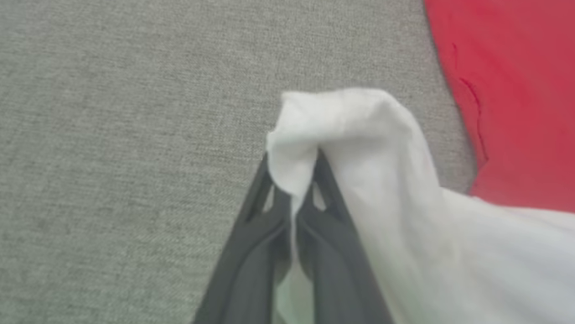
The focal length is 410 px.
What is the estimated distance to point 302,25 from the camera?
8.07 inches

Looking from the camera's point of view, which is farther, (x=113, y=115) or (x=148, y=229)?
(x=113, y=115)

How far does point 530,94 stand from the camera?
189mm

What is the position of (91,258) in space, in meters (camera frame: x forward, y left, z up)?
(0.131, 0.060, -0.029)

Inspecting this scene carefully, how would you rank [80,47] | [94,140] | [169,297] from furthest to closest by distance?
[80,47] → [94,140] → [169,297]

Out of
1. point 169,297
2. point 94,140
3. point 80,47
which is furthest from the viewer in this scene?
point 80,47

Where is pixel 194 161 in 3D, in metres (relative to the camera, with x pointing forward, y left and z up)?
(0.152, 0.034, 0.000)

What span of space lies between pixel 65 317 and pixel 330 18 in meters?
0.17

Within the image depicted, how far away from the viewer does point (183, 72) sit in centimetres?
17.7

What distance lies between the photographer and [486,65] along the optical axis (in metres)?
0.20

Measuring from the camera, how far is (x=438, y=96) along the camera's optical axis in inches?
7.19

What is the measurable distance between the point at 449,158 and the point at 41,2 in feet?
0.67

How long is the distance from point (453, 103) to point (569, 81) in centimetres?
7.5

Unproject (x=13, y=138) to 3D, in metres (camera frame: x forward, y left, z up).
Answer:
(0.152, 0.099, 0.008)

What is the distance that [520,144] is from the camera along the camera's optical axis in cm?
16.7

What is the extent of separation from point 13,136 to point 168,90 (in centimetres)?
5.7

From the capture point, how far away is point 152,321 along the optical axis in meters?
0.12

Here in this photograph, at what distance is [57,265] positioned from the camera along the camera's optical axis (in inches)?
5.08

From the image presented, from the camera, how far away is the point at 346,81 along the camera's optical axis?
7.20 inches

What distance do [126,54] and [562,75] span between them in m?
0.21

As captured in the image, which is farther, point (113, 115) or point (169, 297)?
point (113, 115)

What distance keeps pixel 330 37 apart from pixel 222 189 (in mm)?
100
